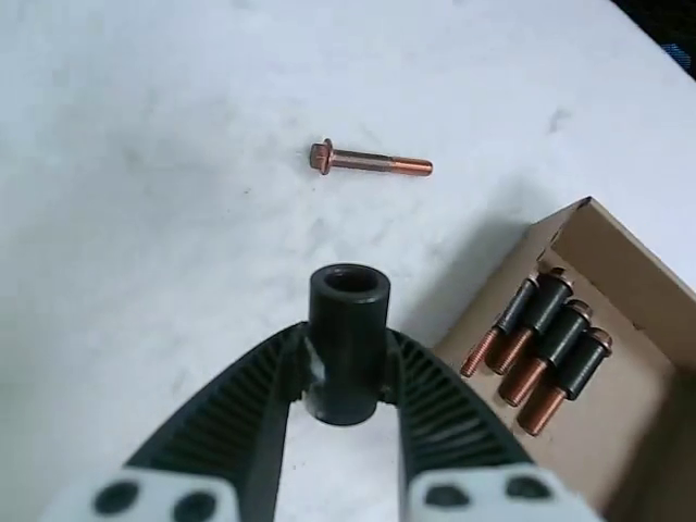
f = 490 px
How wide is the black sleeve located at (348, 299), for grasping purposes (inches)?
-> 0.7 in.
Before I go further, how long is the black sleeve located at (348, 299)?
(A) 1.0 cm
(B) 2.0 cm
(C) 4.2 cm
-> C
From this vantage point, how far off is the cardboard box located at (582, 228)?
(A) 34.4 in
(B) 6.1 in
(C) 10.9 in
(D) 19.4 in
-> C
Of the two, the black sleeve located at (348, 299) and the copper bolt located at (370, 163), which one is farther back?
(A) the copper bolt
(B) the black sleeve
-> A
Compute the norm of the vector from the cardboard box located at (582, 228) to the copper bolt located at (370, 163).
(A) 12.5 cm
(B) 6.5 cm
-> A
